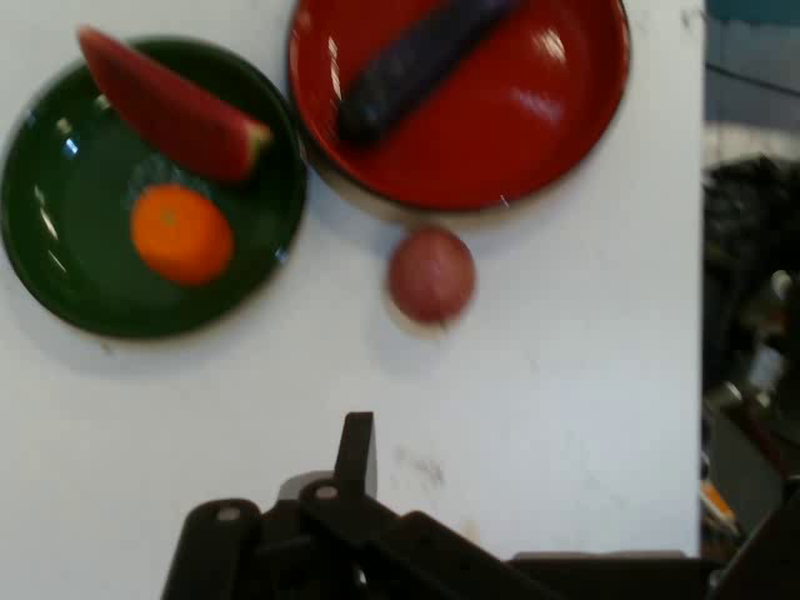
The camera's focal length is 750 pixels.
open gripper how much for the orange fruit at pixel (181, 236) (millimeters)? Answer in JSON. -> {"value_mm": 71}
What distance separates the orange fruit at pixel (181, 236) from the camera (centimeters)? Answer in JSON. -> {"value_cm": 49.9}
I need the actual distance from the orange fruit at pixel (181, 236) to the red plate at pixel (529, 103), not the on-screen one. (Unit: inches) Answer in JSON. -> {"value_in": 10.6}
